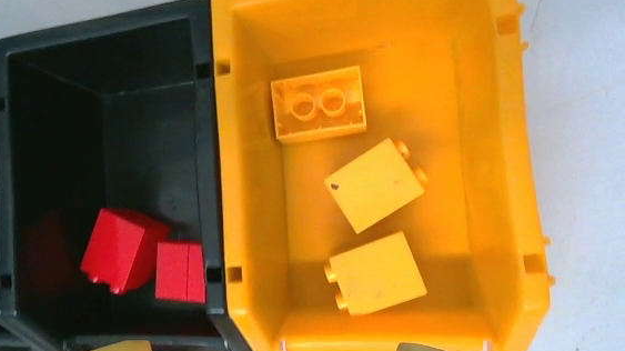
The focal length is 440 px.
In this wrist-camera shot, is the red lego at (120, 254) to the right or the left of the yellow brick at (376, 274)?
Left
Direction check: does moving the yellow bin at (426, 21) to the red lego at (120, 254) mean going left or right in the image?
Left
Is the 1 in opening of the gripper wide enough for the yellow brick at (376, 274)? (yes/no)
No
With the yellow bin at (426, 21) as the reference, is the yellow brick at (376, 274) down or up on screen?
Down
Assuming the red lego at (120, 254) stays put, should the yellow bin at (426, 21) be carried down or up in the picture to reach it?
Down
